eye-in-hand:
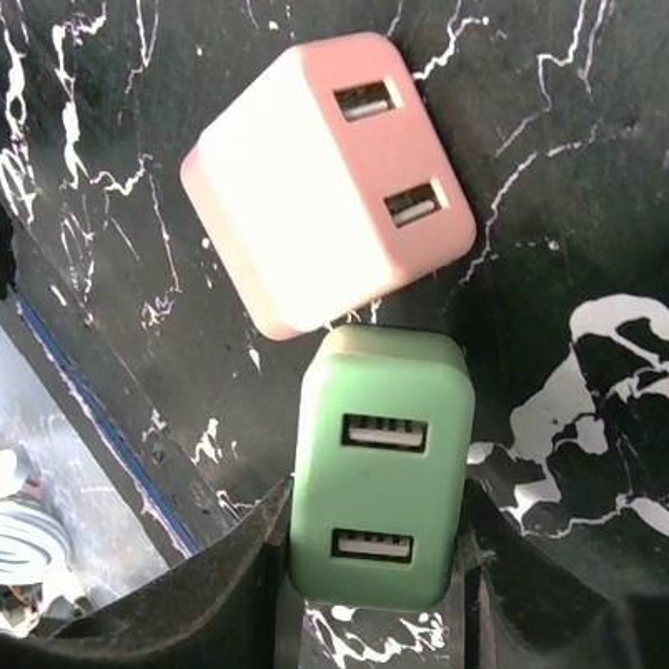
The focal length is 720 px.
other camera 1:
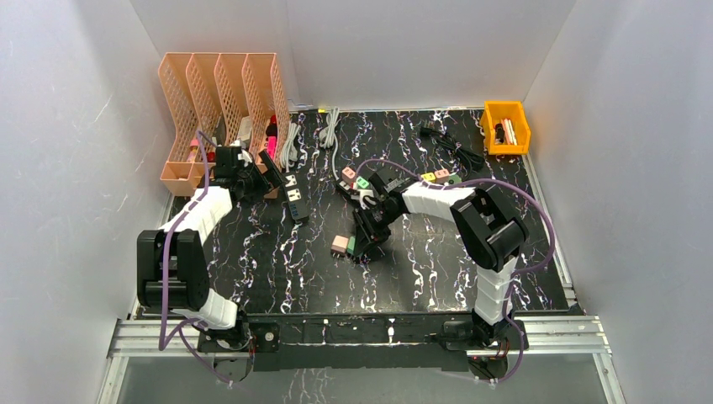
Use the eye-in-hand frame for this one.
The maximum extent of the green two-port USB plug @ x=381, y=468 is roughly 0.05 meters.
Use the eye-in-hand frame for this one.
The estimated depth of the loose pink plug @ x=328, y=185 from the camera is 0.11 meters.
